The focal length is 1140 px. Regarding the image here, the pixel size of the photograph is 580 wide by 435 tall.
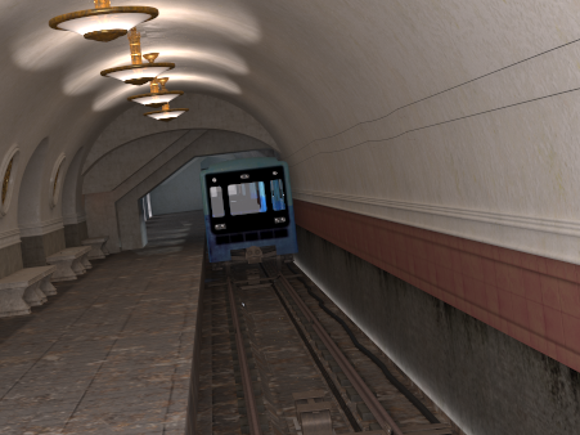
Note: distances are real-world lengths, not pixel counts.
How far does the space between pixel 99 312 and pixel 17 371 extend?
4.81 meters

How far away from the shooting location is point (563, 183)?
22.4ft

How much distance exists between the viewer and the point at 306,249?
28.6 meters

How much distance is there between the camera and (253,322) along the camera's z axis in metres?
22.2

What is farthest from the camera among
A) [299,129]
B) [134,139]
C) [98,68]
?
[134,139]

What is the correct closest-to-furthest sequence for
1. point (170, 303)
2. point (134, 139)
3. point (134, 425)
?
point (134, 425), point (170, 303), point (134, 139)

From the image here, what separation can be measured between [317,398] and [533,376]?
15.3ft

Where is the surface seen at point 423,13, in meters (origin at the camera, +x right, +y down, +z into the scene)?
(0.94, -1.45, 8.17)

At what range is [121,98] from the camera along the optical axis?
25.9m

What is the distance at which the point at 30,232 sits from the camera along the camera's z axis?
2270 centimetres

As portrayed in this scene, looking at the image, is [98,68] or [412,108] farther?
[98,68]

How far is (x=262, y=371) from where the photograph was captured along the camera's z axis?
16.4 metres

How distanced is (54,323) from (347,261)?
6144mm

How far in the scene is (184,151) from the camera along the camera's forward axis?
3184 centimetres

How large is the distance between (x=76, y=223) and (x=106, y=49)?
11.6m

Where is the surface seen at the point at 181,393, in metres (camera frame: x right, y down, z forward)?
(-0.88, 1.43, 9.31)

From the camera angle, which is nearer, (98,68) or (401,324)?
(401,324)

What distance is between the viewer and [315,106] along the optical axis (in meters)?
17.1

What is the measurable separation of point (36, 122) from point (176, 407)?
1149 cm

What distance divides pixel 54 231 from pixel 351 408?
42.4 ft

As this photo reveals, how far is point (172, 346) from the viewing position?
12.0 m

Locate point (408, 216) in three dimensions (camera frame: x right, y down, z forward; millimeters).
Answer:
(1256, -12, 12406)

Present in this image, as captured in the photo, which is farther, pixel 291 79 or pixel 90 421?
pixel 291 79
